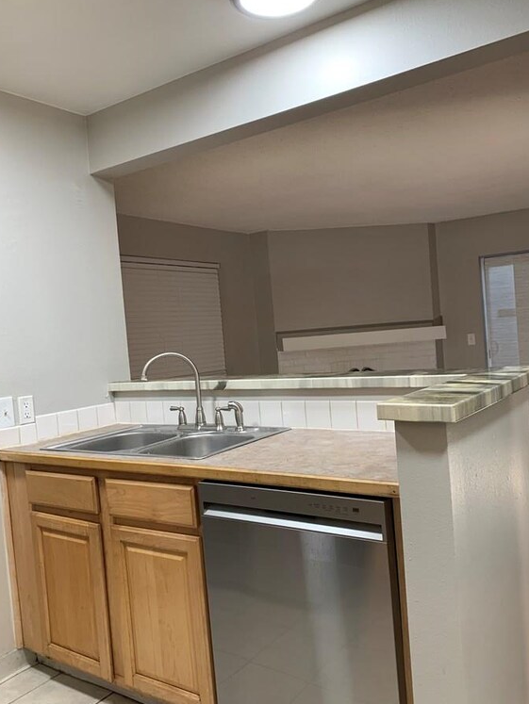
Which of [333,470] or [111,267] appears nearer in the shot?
[333,470]

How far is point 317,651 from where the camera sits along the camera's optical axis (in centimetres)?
164

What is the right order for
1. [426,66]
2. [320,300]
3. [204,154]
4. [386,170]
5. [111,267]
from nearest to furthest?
[426,66], [111,267], [204,154], [386,170], [320,300]

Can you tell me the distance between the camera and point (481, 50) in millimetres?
1876

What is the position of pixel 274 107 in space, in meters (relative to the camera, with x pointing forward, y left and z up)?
(2.30, -0.04, 0.88)

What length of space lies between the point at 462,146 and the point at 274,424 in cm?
233

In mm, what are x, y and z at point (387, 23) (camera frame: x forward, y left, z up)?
(2032, -389, 1045)

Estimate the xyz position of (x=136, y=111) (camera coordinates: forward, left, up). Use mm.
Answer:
(2706, 547, 1024)

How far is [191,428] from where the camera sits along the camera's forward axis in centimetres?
256

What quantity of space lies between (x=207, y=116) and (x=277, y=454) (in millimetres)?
1376

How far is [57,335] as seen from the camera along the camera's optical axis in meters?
2.71

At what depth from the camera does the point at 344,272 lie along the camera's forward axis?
242 inches

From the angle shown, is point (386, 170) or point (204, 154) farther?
point (386, 170)

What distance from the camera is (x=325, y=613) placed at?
1.61 meters

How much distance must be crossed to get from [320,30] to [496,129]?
1.78m

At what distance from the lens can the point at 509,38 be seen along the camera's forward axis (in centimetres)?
181

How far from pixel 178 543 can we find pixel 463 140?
2.92 meters

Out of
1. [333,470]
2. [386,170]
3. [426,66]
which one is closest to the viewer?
[333,470]

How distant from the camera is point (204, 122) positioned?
2491mm

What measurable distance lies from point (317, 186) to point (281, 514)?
3.23 m

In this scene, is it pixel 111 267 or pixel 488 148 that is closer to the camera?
pixel 111 267

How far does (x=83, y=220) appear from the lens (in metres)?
2.86

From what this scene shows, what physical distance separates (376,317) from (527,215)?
175 centimetres
